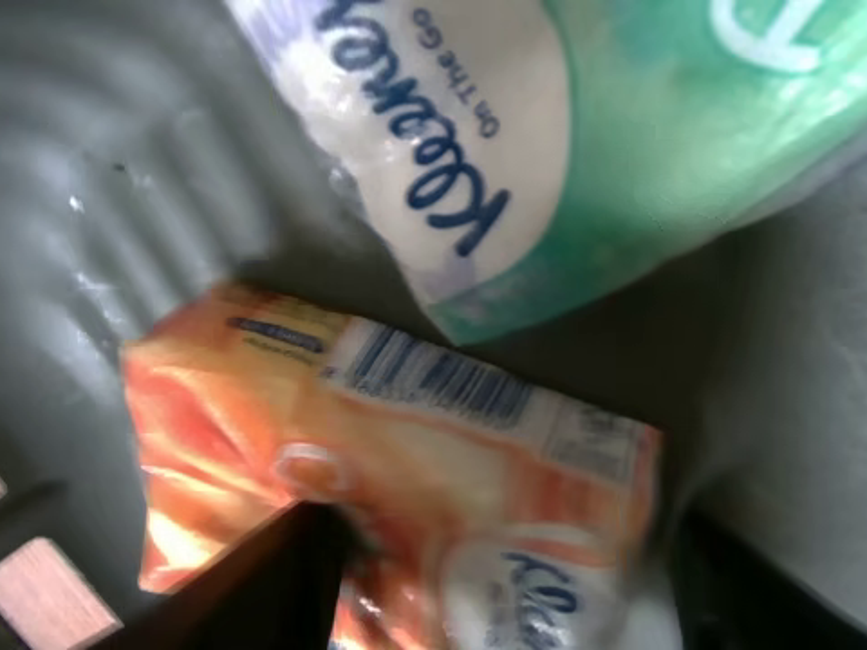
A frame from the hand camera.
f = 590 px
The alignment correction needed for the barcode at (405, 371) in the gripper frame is 1.2 centimetres left and 3.2 centimetres up.
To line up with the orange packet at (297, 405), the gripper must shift left.
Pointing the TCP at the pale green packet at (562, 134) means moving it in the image up.
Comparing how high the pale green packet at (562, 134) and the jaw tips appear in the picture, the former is higher.
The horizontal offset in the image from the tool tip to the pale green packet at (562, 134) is 0.6 centimetres right.
